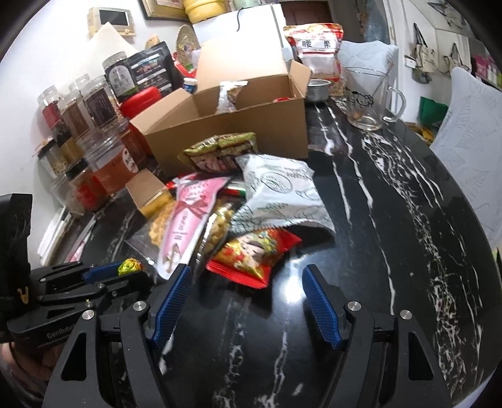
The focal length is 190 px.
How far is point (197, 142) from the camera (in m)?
0.246
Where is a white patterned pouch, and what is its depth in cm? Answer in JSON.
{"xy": [281, 191], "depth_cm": 15.5}
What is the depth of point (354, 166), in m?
0.222
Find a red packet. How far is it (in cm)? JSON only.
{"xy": [246, 260], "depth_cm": 12.9}
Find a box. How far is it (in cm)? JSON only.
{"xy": [194, 115], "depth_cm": 40.8}
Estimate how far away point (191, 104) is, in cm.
39.1
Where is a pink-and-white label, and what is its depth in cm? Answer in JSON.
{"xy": [196, 196], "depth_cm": 19.1}
